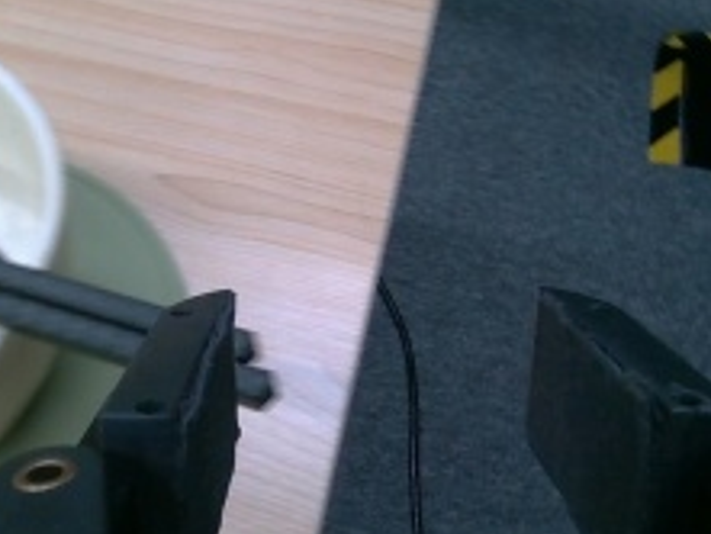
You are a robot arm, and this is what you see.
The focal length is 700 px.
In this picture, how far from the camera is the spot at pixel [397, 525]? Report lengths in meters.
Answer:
0.838 m.
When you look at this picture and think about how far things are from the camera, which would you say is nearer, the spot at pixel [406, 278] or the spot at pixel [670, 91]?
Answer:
The spot at pixel [406, 278] is nearer.
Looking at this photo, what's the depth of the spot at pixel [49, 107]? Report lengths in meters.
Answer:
0.251 m from the camera.
